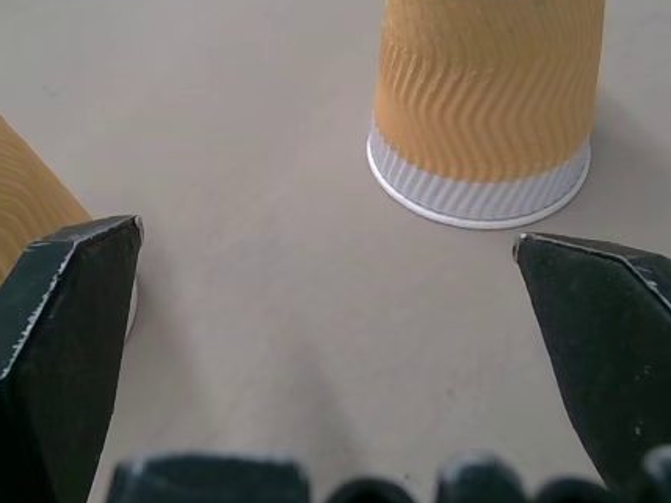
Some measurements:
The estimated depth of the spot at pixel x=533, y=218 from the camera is 20.3cm.
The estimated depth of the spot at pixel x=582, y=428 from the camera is 9.1cm.
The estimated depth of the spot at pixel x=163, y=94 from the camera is 25.6cm.
